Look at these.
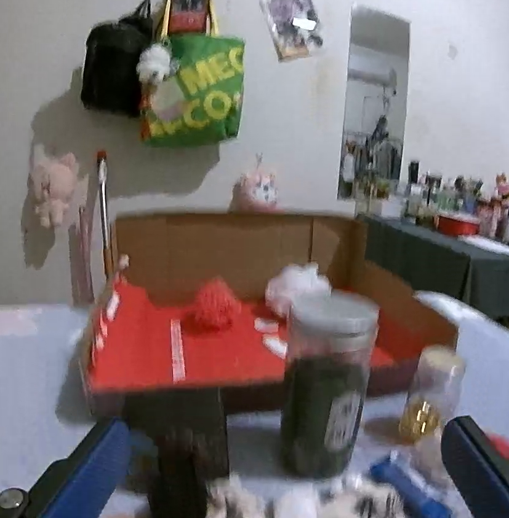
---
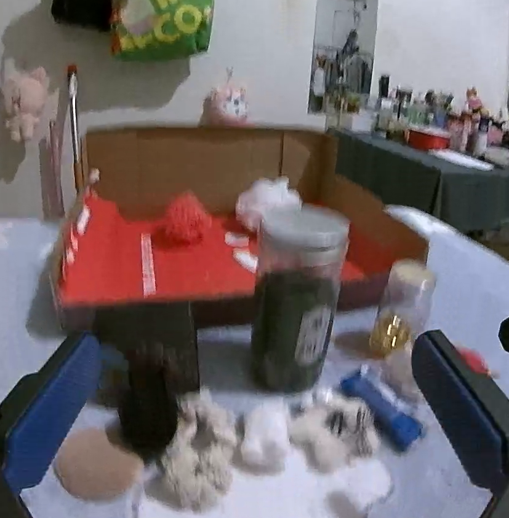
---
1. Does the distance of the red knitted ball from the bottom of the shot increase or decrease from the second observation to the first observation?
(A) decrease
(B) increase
(A)
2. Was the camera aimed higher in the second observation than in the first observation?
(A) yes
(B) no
(B)
